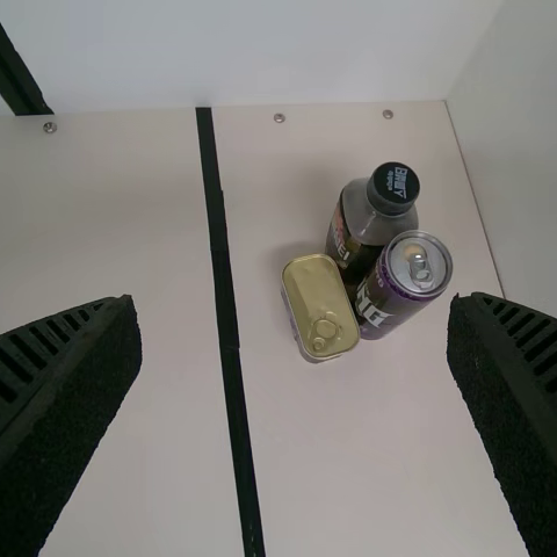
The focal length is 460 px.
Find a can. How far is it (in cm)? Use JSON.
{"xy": [410, 275], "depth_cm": 34.8}
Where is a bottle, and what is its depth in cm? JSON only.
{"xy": [376, 209], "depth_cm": 36.6}
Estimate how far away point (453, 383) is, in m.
0.482
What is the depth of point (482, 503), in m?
0.444
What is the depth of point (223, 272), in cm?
47.9
